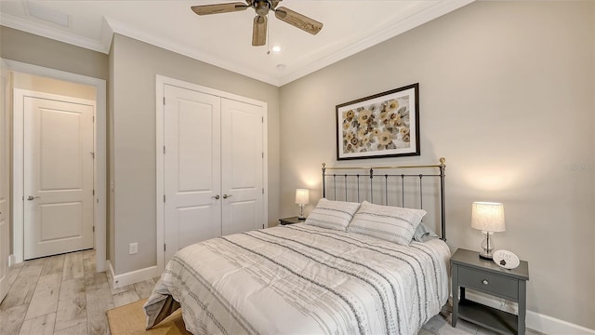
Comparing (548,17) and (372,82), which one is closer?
(548,17)

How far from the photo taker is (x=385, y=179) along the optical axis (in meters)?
2.85

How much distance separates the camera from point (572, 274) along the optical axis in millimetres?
1779

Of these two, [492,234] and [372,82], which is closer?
[492,234]

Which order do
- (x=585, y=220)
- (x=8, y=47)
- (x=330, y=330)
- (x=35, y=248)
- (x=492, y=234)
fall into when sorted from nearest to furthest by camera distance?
(x=330, y=330), (x=585, y=220), (x=492, y=234), (x=8, y=47), (x=35, y=248)

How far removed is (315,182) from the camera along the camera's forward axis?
3652 mm

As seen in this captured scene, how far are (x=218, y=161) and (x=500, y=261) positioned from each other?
319 centimetres

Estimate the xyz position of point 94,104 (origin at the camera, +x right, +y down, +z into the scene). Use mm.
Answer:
(-3274, -1011, 3982)

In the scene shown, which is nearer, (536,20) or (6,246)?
(536,20)

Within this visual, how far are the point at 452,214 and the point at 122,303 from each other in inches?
127

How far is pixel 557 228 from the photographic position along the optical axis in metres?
1.83

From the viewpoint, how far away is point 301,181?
388 cm

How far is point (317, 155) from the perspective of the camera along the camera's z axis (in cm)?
363

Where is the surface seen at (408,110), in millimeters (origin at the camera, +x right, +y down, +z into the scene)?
(1178, -606, 2619)

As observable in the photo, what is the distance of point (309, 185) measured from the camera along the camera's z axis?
3.75m

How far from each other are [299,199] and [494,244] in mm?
2149

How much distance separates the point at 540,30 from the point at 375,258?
7.06 ft

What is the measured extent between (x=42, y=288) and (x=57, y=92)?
2774 millimetres

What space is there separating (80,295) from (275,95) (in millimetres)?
3578

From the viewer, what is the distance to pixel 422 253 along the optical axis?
74.9 inches

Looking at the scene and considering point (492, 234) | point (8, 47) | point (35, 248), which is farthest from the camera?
point (35, 248)

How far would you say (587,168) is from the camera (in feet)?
5.63

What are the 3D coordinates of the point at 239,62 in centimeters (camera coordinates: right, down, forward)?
(-84, -151, 357)
